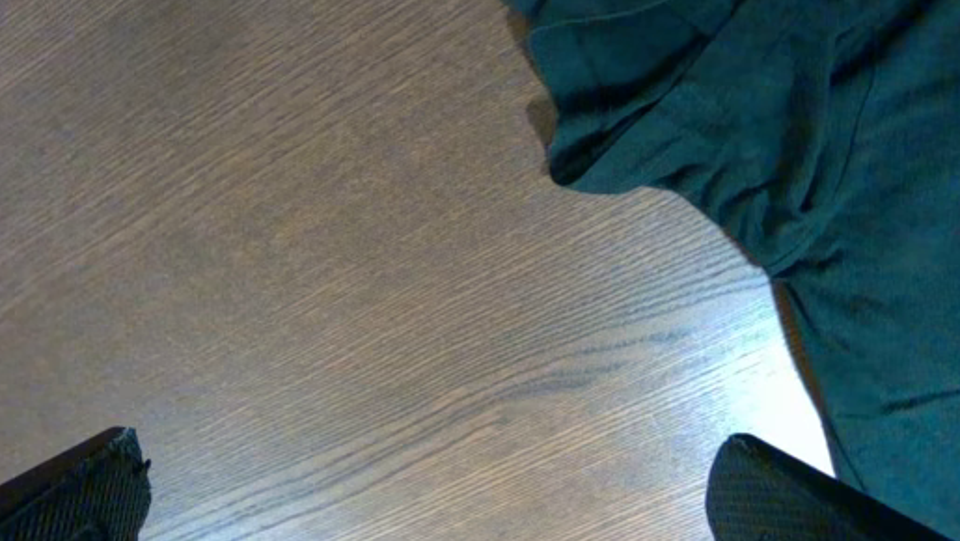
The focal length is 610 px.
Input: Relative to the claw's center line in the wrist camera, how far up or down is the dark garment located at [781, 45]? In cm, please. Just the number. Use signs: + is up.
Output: 4.1
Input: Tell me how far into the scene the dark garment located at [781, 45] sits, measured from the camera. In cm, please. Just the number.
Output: 25.1
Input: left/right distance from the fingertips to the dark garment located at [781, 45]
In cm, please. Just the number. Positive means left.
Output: -14.7
